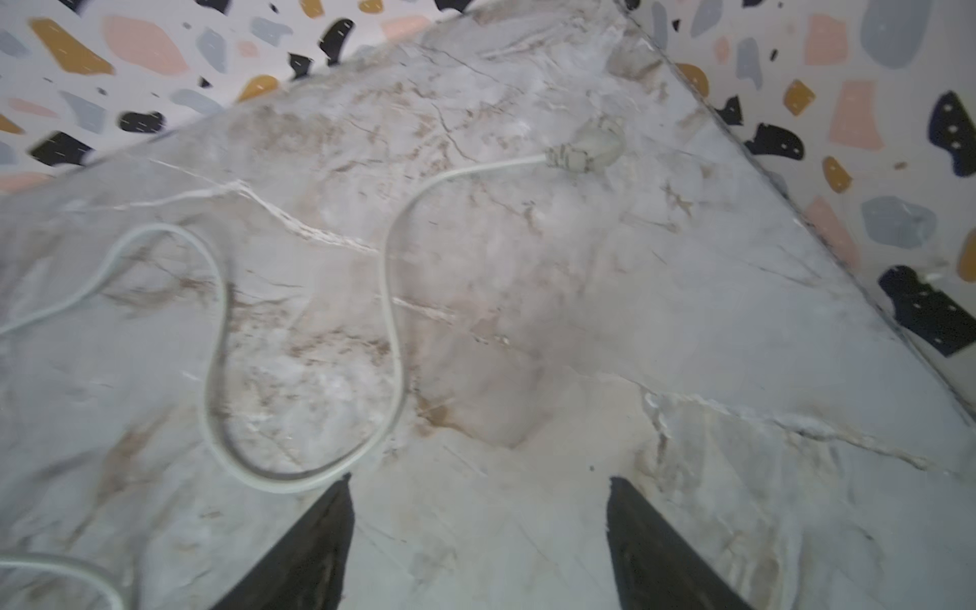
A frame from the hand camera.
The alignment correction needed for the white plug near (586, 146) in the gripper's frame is 0.074 meters right and 0.072 meters up.
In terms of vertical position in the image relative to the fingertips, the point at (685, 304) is further up.
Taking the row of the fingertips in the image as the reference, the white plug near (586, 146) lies above it.
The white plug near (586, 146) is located 0.233 meters from the end effector's fingertips.
